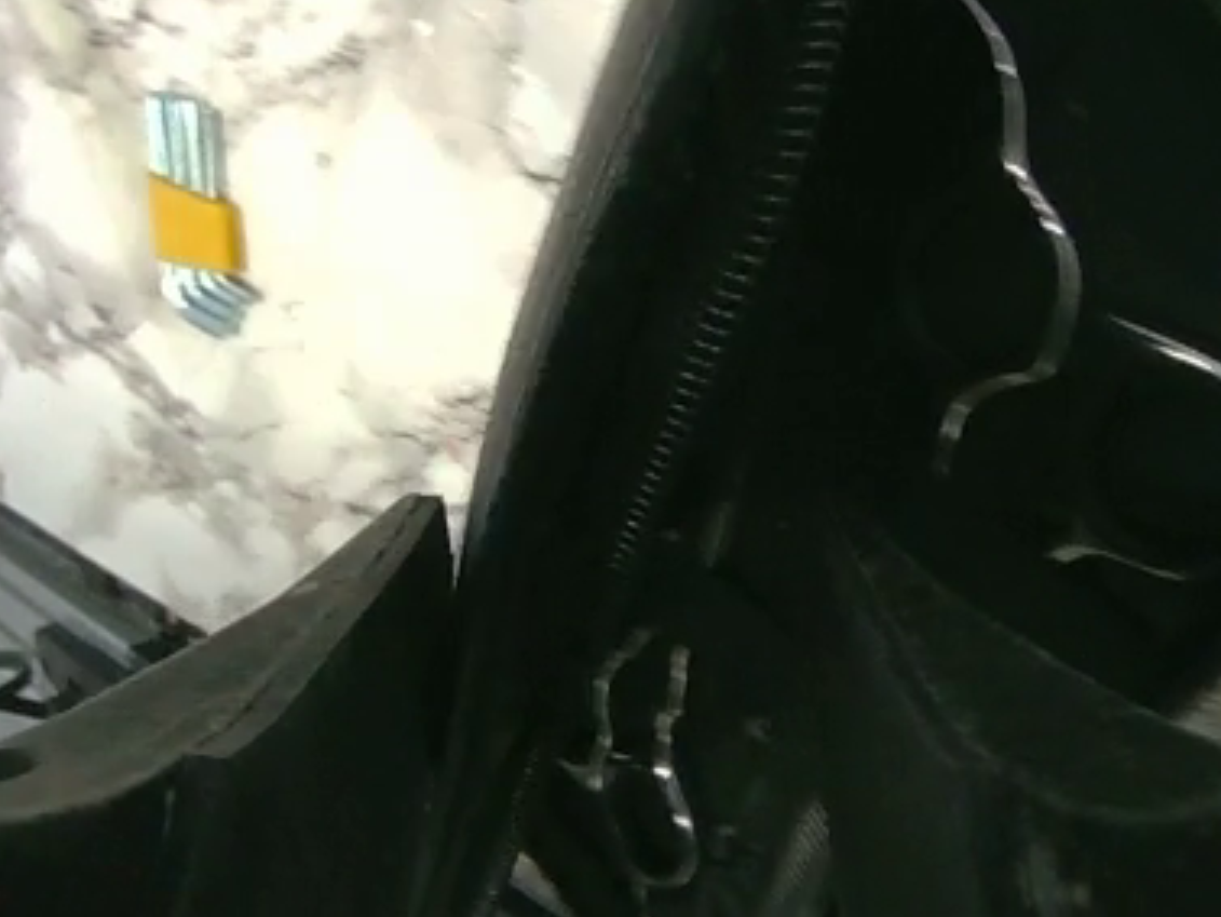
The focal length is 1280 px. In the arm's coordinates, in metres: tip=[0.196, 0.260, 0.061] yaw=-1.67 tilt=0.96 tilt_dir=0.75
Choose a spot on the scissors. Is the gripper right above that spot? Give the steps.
Scissors: at (1109, 364)
Spot straight below the gripper: (832, 441)
Error right in the image ≈ 0.038 m
Error up in the image ≈ 0.019 m
Image right, in the arm's axes = (cos(yaw), sin(yaw)) = (cos(-1.67), sin(-1.67)) = (-0.099, -0.995)
Image up, in the arm's axes = (-sin(yaw), cos(yaw)) = (0.995, -0.099)
Move = error right × image right + error up × image up = 0.038 × (-0.099, -0.995) + 0.019 × (0.995, -0.099) = (0.015, -0.040) m
Goal = tip + move = (0.196, 0.260) + (0.015, -0.040) = (0.211, 0.220) m
Distance to move = √(0.015² + (-0.040)²) = 0.043 m
Lined up (within 0.02 m)? 0.043 ≥ 0.02, so no
